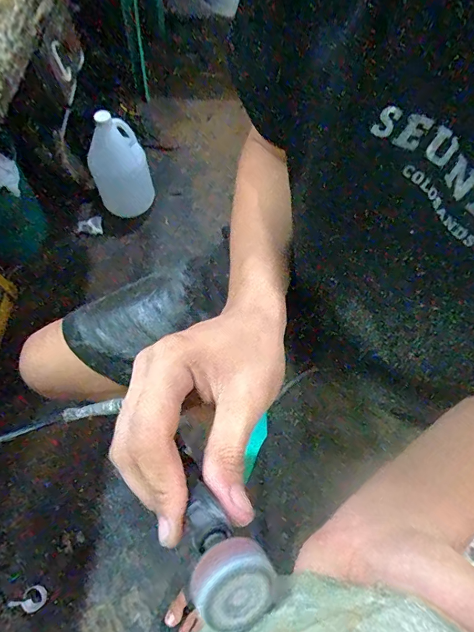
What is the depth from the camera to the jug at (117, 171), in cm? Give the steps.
Edges: (96, 111), (139, 216)
Real size parallel to the image plane ~ 30.2 cm
Apparent size = sqrt((139 - 96)**2 + (216 - 111)**2) = 113 px
Focal length ~ 390 px
Depth = focal length * real size / apparent size = 390 * 30.2 / 113 = 104.2 cm
